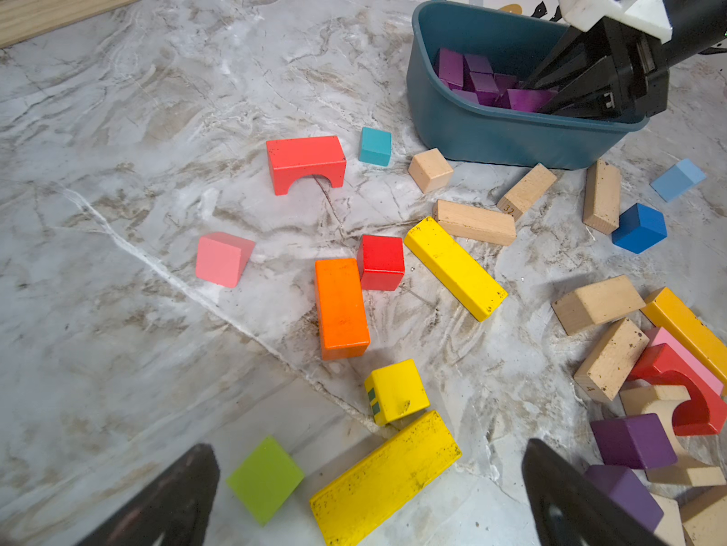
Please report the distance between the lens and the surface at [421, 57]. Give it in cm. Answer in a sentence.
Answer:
The estimated depth of the surface at [421, 57] from the camera is 27.6 cm.
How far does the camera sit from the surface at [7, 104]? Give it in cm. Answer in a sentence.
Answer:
The camera is separated from the surface at [7, 104] by 24.2 cm.
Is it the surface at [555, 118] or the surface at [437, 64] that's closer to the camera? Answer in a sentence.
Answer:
Of the surface at [555, 118] and the surface at [437, 64], the shallower in depth is the surface at [555, 118].
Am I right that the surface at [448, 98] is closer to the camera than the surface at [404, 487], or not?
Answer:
no
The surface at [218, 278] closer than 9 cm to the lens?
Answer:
no
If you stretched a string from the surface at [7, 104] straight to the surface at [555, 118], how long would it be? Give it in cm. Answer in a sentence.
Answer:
The distance separating the surface at [7, 104] and the surface at [555, 118] is roughly 43.7 cm.
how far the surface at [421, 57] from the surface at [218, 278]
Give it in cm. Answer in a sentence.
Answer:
The straight-line distance between the surface at [421, 57] and the surface at [218, 278] is 24.5 cm.
